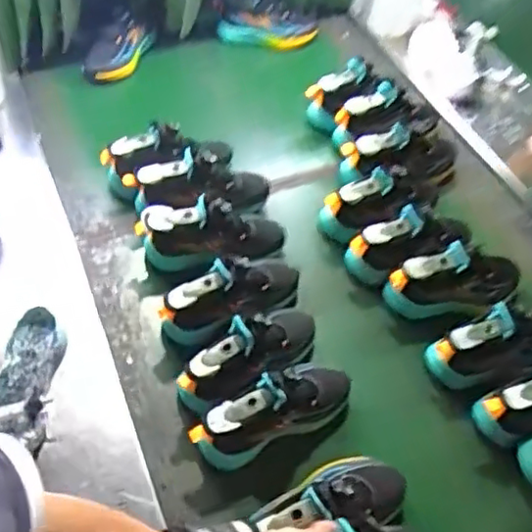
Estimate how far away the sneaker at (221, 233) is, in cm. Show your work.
Edge pixels: (144, 252), (284, 228)
Real size across the view ≈ 21.7 cm
Apparent size = √((284 − 144)² + (252 − 228)²) = 142 px
Focal length ≈ 620 px
Distance from the camera = focal length × real size / apparent size = 620 × 21.7 / 142 = 94.7 cm
